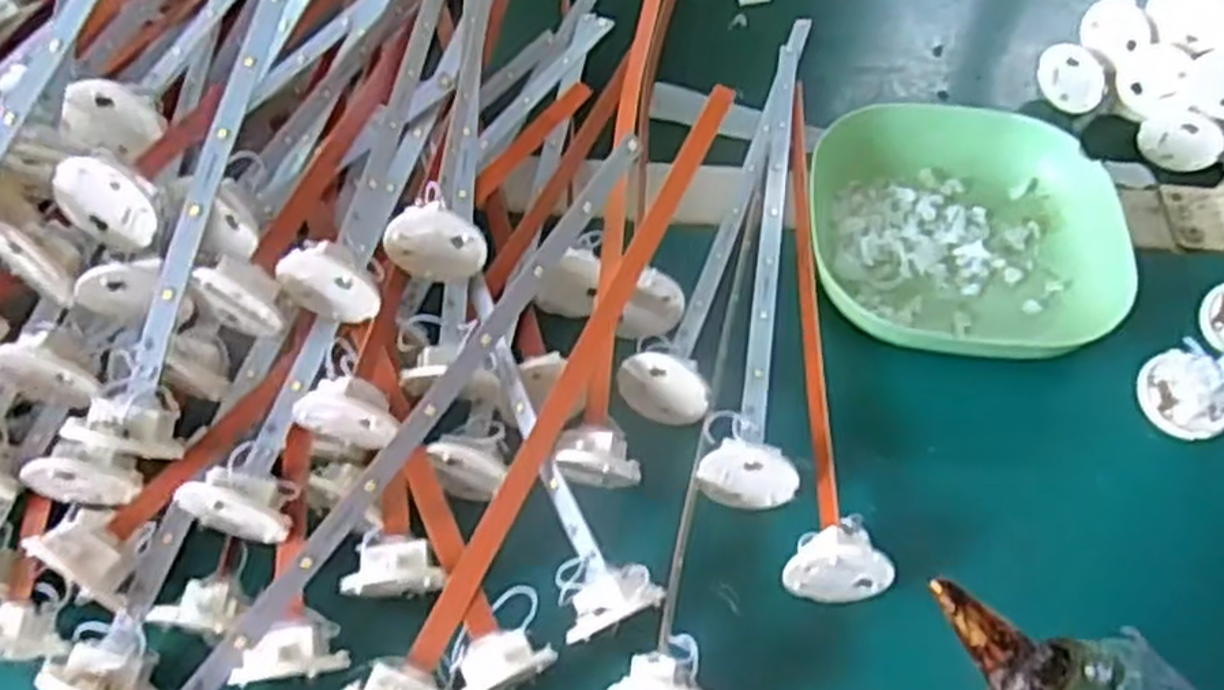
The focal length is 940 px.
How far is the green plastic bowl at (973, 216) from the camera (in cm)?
44.8
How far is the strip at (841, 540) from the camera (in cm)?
42.6
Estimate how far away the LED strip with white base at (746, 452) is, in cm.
45.2
